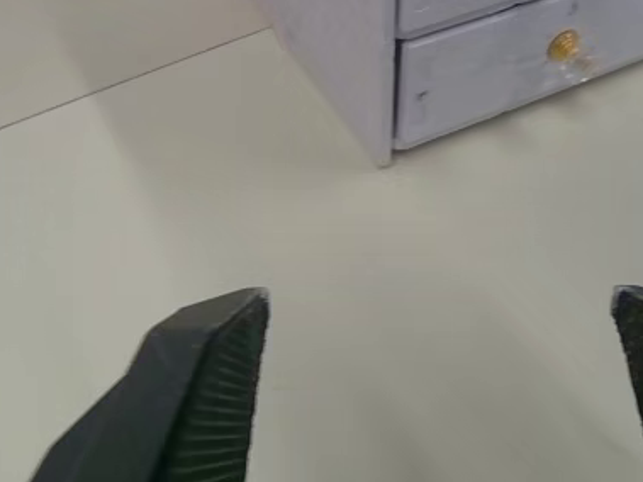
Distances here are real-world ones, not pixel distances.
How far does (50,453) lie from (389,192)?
0.213 metres

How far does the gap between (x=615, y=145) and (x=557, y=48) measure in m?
0.050

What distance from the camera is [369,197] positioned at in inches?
10.44

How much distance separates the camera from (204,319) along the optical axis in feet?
0.262

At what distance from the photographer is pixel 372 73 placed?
235 millimetres

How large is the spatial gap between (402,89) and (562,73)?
8.3 centimetres

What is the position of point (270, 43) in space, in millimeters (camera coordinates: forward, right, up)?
(326, -25, 96)

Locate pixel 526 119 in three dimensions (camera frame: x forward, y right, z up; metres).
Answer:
(0.284, 0.089, 0.053)

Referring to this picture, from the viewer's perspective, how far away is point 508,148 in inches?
10.83

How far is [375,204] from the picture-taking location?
0.263m

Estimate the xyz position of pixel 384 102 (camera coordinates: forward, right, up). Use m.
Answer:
(0.241, 0.023, 0.050)

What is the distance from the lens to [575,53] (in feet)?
0.872

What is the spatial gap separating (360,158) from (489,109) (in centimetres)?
5.6

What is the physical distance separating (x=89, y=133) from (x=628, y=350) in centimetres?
26.1

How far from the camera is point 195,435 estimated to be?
0.066 meters

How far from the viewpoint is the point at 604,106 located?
11.32 inches

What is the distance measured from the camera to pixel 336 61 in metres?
0.263
